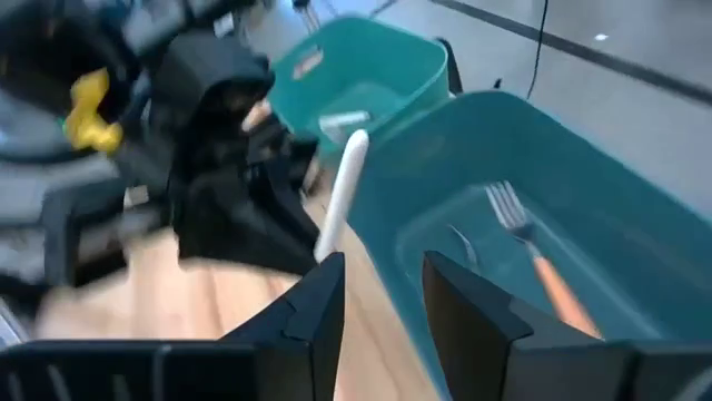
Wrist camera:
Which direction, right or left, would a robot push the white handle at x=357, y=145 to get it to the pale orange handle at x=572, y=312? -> Right.
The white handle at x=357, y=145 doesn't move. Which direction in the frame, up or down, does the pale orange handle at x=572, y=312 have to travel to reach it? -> Up.
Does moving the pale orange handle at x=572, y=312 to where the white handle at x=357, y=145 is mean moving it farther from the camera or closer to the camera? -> Closer.
